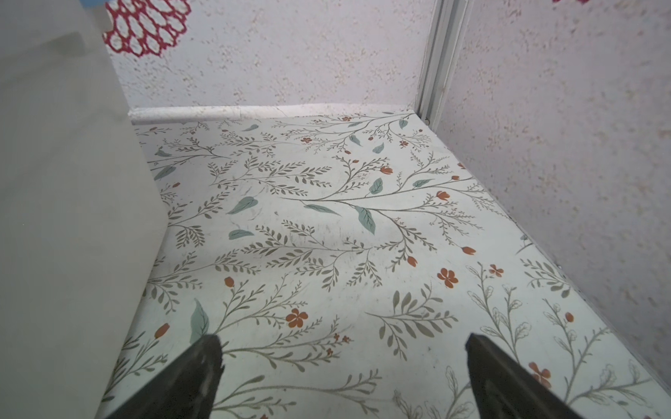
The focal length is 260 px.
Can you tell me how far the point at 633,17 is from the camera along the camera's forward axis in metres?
0.198

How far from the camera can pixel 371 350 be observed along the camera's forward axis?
17.5cm

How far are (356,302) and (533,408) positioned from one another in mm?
142

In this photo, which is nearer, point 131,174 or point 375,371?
point 375,371

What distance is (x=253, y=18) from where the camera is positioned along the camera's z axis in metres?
0.375

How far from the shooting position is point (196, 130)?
0.387 m

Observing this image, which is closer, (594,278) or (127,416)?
(127,416)

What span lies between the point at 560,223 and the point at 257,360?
0.327m

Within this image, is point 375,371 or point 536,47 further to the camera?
point 536,47

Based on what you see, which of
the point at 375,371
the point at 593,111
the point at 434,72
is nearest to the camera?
the point at 375,371

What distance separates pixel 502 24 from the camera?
32.0 cm

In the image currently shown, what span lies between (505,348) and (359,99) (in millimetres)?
421

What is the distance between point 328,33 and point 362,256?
13.76 inches

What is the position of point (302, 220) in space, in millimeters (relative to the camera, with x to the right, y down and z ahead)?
(-32, 10, 261)

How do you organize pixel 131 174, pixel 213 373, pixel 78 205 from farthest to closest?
1. pixel 131 174
2. pixel 78 205
3. pixel 213 373

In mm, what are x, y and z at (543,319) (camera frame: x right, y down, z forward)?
(159, 79, 191)

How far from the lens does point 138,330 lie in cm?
18.5

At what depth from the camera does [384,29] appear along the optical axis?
1.351 ft

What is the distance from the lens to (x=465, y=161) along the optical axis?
1.379ft

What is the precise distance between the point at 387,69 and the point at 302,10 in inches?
6.50

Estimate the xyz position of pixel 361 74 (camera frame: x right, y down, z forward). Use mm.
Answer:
(47, -225, 450)

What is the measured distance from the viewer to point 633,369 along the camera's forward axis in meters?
0.166

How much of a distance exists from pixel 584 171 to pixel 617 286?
0.345 feet
